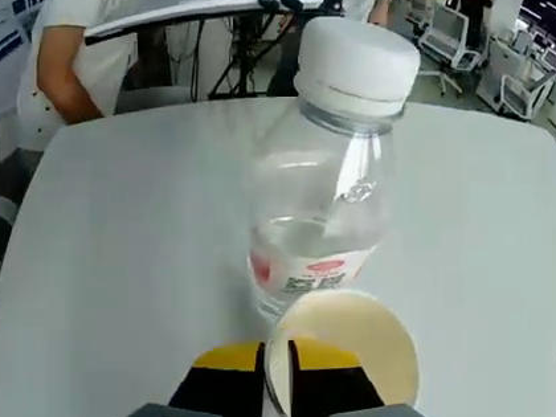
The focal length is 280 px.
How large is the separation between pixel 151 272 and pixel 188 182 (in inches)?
3.75

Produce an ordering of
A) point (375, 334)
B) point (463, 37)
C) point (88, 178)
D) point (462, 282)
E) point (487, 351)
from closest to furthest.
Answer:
1. point (375, 334)
2. point (487, 351)
3. point (462, 282)
4. point (88, 178)
5. point (463, 37)

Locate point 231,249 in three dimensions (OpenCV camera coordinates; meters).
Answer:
(-0.036, 0.032, 0.212)

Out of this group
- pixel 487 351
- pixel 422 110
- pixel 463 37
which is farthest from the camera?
pixel 463 37

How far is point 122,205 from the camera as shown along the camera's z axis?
0.228 meters

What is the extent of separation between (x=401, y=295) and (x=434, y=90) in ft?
9.510

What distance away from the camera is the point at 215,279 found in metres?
0.195

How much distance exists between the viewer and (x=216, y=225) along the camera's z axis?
0.225m

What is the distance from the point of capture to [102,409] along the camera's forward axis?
4.79 inches

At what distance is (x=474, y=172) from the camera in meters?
0.314

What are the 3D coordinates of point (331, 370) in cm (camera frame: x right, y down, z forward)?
(1.8, 5.2, 7.8)

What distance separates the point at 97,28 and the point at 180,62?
1473mm

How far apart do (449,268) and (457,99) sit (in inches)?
115.78

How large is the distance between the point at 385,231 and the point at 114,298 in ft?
0.759

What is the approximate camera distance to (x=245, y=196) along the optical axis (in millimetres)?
247

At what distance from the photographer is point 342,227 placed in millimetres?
86

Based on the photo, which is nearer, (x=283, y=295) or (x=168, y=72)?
(x=283, y=295)

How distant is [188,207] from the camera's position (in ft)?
0.768

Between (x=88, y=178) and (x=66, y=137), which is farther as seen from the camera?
(x=66, y=137)

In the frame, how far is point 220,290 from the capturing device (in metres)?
0.190

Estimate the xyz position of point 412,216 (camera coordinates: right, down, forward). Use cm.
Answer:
(13.1, 0.7, 25.1)

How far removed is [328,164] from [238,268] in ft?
0.476

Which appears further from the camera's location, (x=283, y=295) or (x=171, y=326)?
(x=171, y=326)
